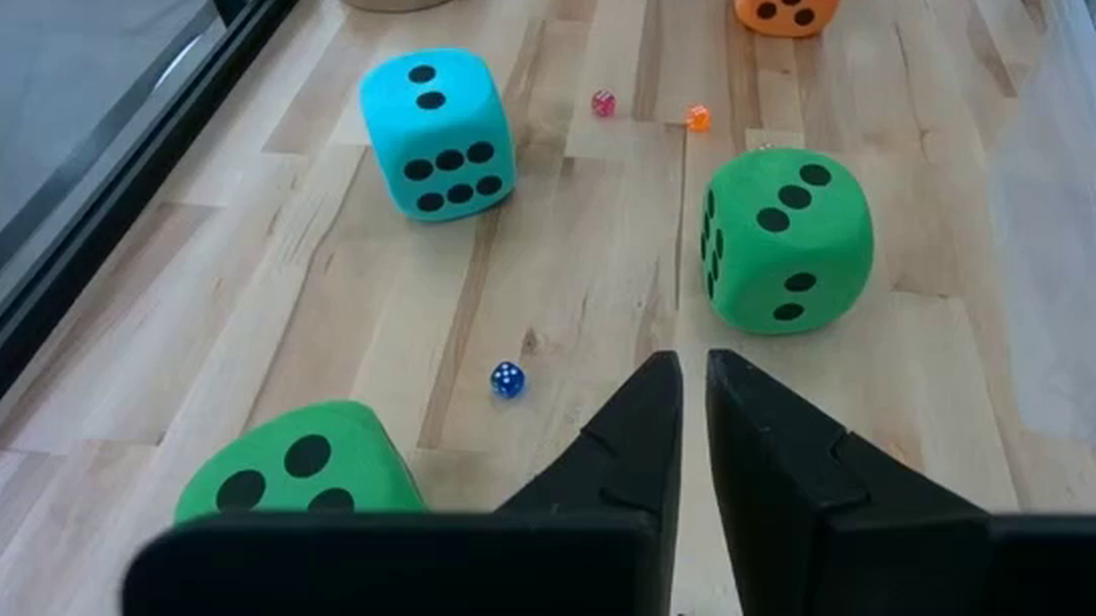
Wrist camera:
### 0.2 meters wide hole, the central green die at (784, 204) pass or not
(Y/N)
Y

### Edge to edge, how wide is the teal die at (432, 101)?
About 0.078 meters

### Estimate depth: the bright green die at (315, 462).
About 0.249 meters

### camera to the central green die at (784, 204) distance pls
About 0.338 meters

